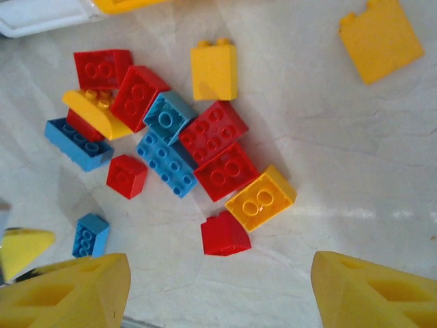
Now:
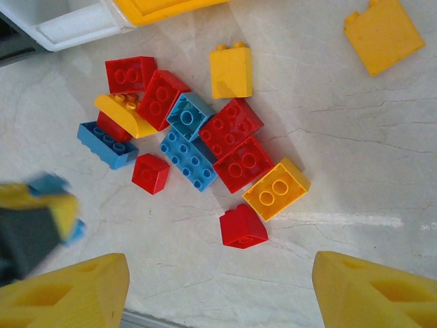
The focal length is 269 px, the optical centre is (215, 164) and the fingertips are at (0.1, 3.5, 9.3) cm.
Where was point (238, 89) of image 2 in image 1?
[222, 91]
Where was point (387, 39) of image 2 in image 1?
[385, 46]
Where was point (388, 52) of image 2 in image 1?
[385, 59]
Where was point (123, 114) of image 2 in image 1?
[95, 113]
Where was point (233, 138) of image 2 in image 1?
[216, 144]
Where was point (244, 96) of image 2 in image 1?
[228, 99]
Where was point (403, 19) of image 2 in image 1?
[403, 25]
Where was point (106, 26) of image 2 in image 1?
[73, 13]
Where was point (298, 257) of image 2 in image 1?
[281, 266]
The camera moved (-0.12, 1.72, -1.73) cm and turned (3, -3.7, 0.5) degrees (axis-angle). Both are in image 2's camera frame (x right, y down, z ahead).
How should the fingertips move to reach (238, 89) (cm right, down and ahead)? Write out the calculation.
In image 1: (222, 91)
Lens distortion: small
Without the rotation = (222, 91) rotated by (-3, 3.7, -0.5) degrees = (239, 106)
Shift in y = 106 − 89 = 17 px
Pixels from centre = 106 − 164 = -58 px
Depth = (focal length × move down − pixels from centre × move ahead) ÷ shift = (269 × 1.72 − (-58) × (-1.73)) ÷ 17 = (462.68 − 100.34) ÷ 17 = 362.34 ÷ 17 = 21.3 cm
Right of the camera = (x − centre x) × depth ÷ focal length = (238 − 215) × 21.3 ÷ 269 = 1.8 cm
Down from the camera = (y − centre y) × depth ÷ focal length = (89 − 164) × 21.3 ÷ 269 = -5.9 cm
From the fingertips = (right, down, depth) − fingertips = (1.8, -5.9, 21.3) − (0.1, 3.5, 9.3) = (1.7, -9.4, 12.0) cm
If I closed now, would that point be between the fingertips? no
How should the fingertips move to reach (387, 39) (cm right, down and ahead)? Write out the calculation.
In image 1: (385, 46)
Lens distortion: small
Without the rotation = (385, 46) rotated by (-3, 3.7, -0.5) degrees = (405, 56)
Shift in x = 405 − 387 = 18 px
Pixels from centre = 405 − 215 = 190 px
Depth = (focal length × move right − pixels from centre × move ahead) ÷ shift = (269 × (-0.12) − 190 × (-1.73)) ÷ 18 = (-32.28 − (-328.7)) ÷ 18 = 296.42 ÷ 18 = 16.5 cm
Right of the camera ≈ 10.7 cm
Down from the camera ≈ -7.8 cm
From the fingertips = (right, down, depth) − fingertips = (10.7, -7.8, 16.5) − (0.1, 3.5, 9.3) = (10.6, -11.3, 7.2) cm
If I closed now, would that point be between the fingertips? no
